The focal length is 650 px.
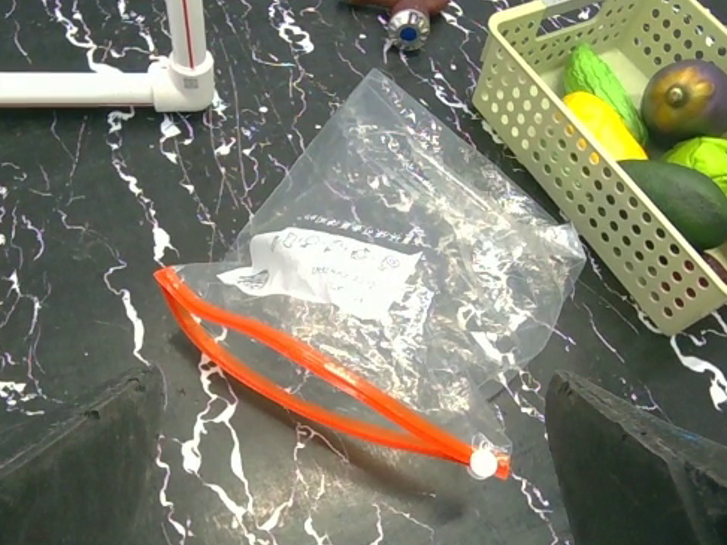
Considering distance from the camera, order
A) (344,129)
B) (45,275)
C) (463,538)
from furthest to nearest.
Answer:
1. (344,129)
2. (45,275)
3. (463,538)

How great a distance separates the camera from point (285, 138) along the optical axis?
1.785ft

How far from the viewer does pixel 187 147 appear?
20.61 inches

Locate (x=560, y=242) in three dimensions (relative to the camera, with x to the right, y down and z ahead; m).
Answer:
(0.142, -0.021, 0.468)

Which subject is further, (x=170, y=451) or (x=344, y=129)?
(x=344, y=129)

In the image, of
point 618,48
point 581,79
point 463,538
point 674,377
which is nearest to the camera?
point 463,538

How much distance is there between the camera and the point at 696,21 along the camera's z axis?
584 mm

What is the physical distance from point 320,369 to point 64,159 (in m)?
0.29

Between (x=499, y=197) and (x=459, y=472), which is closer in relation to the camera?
(x=459, y=472)

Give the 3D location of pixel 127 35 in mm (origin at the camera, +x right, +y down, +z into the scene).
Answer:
(-208, -209, 579)

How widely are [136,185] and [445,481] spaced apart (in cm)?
31.5

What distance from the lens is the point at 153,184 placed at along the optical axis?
1.640 ft

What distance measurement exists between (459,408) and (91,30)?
0.46m

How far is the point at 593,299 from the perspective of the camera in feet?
1.65

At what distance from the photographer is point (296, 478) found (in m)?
0.40

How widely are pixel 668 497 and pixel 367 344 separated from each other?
265 mm

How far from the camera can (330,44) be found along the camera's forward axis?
610 mm

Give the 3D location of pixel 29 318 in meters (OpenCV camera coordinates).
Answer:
(-0.224, 0.031, 0.429)

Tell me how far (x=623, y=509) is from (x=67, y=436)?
9.2cm

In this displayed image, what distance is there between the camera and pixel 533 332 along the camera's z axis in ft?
1.57

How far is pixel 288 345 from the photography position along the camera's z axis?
349mm

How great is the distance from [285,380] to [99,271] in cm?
15.5

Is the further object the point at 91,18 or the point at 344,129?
the point at 91,18
